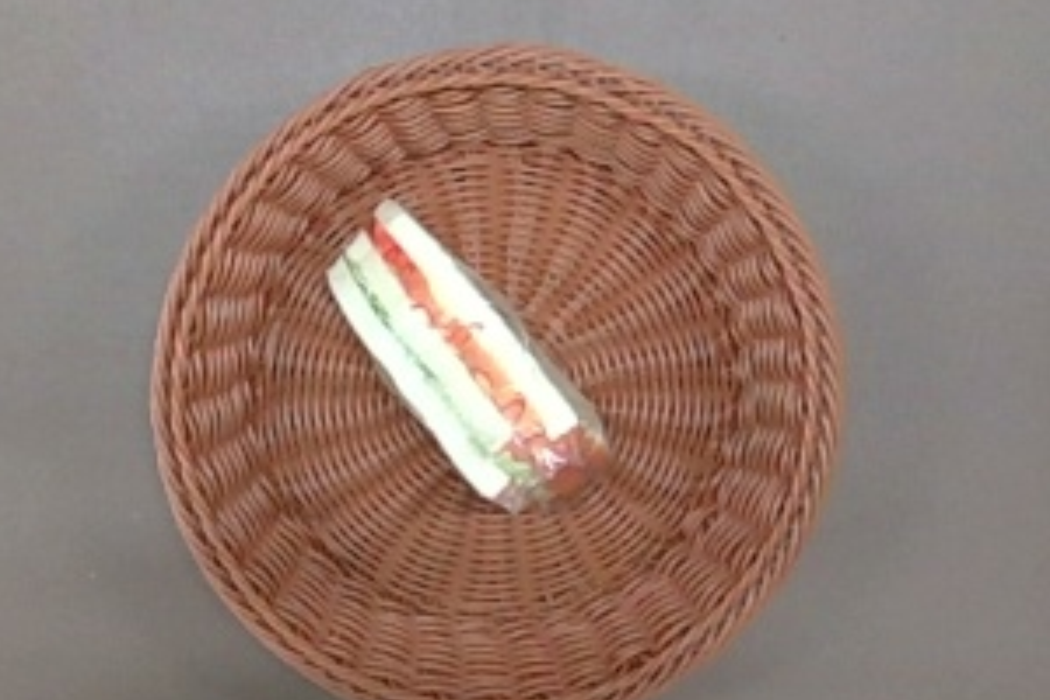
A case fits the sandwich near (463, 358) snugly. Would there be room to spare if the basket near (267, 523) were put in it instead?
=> no
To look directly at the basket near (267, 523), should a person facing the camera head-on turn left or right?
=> right
